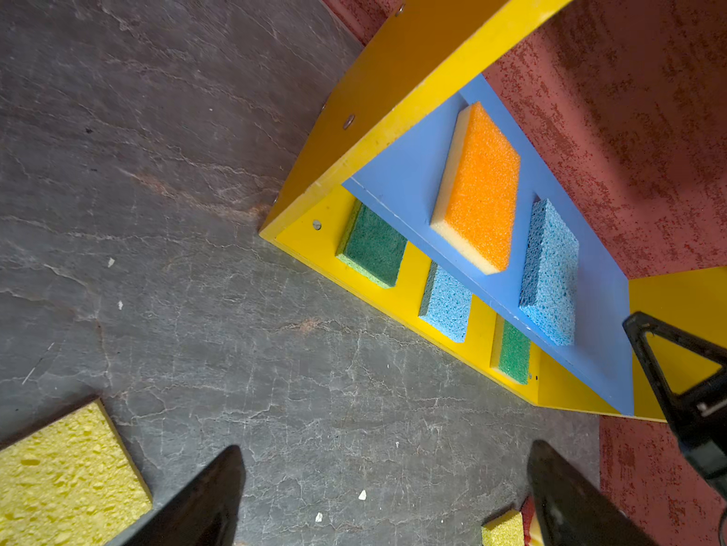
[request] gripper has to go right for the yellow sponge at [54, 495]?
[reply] no
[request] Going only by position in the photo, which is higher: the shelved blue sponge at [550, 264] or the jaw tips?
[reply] the shelved blue sponge at [550, 264]
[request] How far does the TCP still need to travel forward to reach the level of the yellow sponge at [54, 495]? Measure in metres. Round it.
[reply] 0.05
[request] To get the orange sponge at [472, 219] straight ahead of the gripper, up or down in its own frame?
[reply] up
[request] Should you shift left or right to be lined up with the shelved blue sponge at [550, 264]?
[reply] right
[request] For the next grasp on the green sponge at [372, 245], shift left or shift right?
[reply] left
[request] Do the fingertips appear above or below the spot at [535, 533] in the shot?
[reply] above
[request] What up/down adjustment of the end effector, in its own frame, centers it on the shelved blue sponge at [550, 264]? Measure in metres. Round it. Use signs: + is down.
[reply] 0.04
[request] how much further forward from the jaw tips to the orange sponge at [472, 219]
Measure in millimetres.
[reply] 161
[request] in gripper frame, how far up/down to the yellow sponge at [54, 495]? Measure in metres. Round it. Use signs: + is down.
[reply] 0.10
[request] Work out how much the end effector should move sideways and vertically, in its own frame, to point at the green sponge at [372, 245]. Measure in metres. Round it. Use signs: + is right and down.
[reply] [-0.01, 0.03]
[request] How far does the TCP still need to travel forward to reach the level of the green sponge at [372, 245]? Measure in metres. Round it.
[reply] 0.26
